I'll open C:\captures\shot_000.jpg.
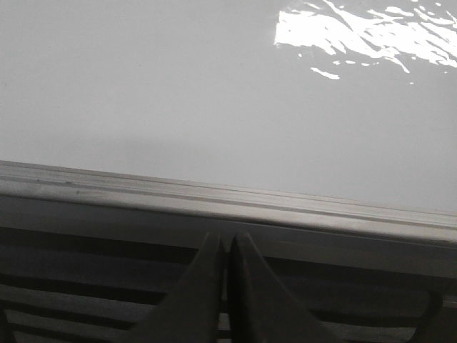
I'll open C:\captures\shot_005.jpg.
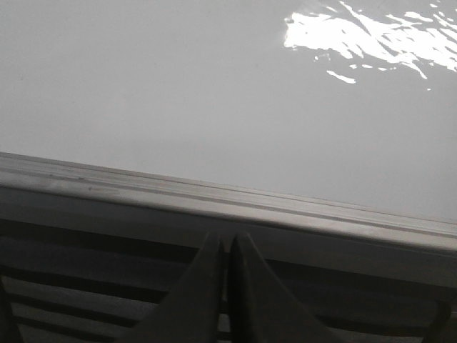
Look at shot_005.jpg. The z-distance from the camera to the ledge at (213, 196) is eight inches.
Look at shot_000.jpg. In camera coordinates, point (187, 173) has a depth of eight inches.
